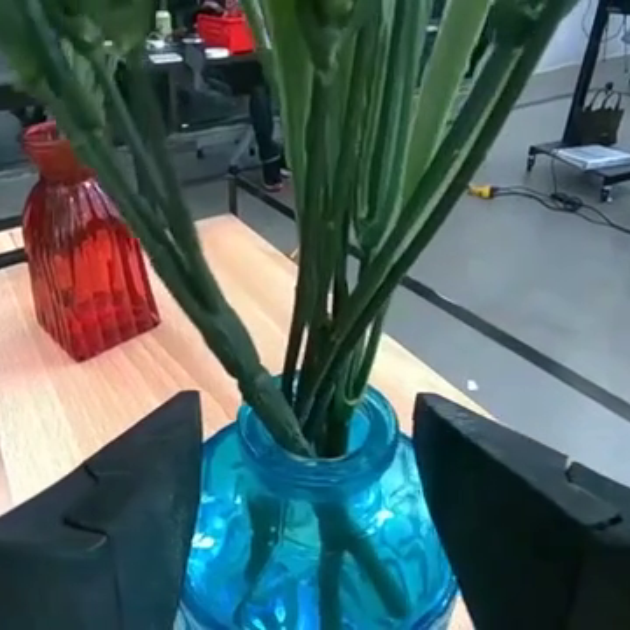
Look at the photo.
Input: Is the gripper's horizontal pixel coordinate smaller or larger than the red vase seen at <86, 263>'s, when x is measured from the right edge of the camera image?
Output: smaller
Input: Which direction should the red vase seen at <86, 263> be pushed, toward the camera or away from the camera, so it ends up the same distance from the lens as the blue vase seen at <322, 510>?
Output: toward the camera
Input: If you cropped rows off the bottom of the photo one at a time, which of the blue vase seen at <322, 510> or the red vase seen at <86, 263> would disappear first?
Output: the blue vase
